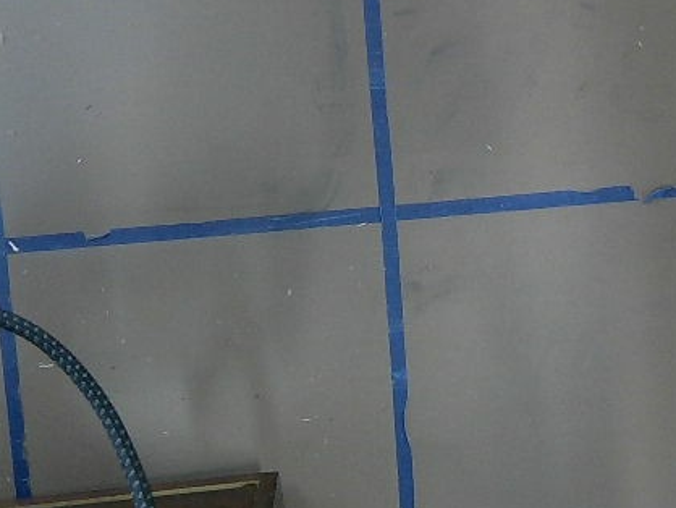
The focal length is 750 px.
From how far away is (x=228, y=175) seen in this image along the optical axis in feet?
1.54

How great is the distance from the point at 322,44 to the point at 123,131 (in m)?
0.13

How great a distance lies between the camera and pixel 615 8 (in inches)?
18.16

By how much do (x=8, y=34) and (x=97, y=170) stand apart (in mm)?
96

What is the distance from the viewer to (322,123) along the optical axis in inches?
18.36

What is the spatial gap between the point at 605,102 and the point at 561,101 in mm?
27

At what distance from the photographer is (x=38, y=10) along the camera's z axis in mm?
460

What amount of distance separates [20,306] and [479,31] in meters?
0.33

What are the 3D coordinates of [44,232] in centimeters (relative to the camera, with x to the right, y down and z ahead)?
(-18.4, -1.4, 47.1)

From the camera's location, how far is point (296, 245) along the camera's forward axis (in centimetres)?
47.2

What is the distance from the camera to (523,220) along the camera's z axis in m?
0.47

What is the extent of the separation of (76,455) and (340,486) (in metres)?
0.17

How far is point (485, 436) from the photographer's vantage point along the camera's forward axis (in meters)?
0.48

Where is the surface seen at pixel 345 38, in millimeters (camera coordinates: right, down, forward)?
(4, -131, 462)

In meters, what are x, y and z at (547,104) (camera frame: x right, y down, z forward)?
(0.129, -0.092, 0.466)

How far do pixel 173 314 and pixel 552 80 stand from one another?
276 millimetres

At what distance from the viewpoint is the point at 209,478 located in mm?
485

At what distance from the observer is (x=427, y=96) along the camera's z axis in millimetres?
465
